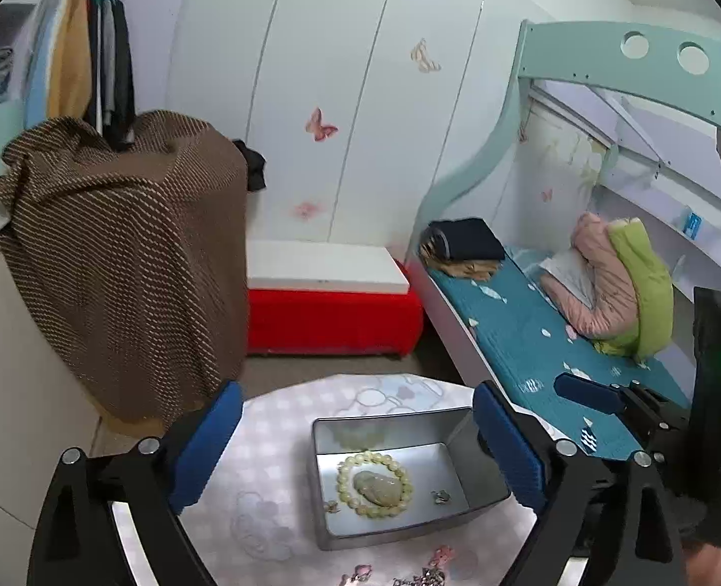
Input: Estimate depth: the spot at pixel (489, 285). (Unit: meters)
Output: 1.223
Input: How far into the scene is the metal tin at (454, 445), counting from the camera? (Unit: meters)
Output: 0.269
Input: How far into the scene is the spot at pixel (557, 157), counting from the camera? (Unit: meters)
Output: 1.290
Input: How far does the camera sit from the spot at pixel (601, 426)? (Unit: meters)
Output: 0.667
Input: So how much further back is the spot at pixel (218, 158) than the checked tablecloth at (277, 457), then? (Unit: meters)
Output: 0.384
Input: Give me the range from the camera to the spot at pixel (498, 258). (Unit: meters)
Output: 1.229
Input: Guess how far the spot at pixel (387, 487) is from the lens. (Unit: meters)
Output: 0.232
